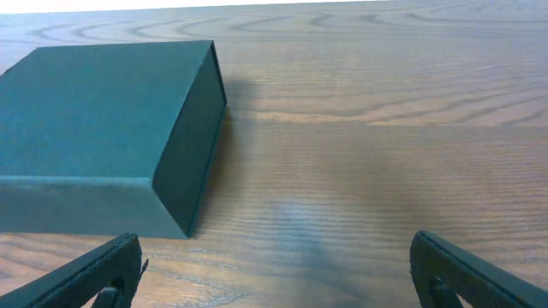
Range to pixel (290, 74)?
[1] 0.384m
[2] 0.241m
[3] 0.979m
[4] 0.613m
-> [1] 0.384m
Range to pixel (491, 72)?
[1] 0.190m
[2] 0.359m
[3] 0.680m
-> [2] 0.359m
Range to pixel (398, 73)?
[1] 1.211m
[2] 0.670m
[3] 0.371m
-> [3] 0.371m
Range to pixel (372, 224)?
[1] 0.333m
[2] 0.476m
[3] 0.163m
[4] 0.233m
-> [4] 0.233m
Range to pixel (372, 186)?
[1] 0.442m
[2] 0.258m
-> [2] 0.258m
